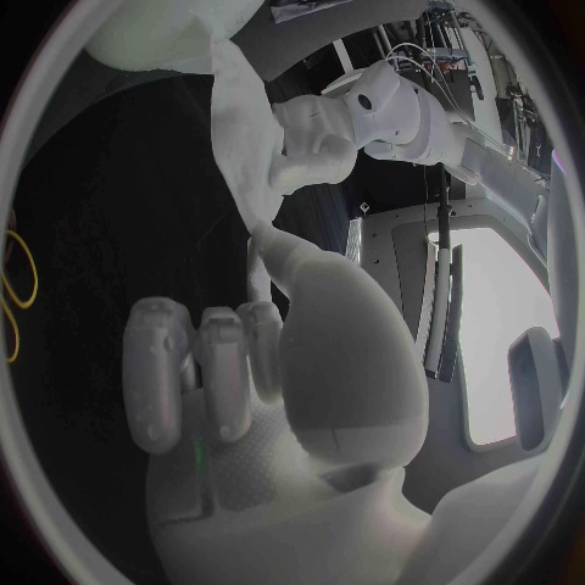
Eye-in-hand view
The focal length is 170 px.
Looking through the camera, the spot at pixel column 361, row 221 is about 2.65 m away.
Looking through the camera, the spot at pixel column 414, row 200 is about 2.01 m away.
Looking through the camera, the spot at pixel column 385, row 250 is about 2.01 m away.
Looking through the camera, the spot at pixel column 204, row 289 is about 0.55 m away.
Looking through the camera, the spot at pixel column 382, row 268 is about 1.89 m away.
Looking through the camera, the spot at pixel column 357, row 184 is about 2.35 m away.
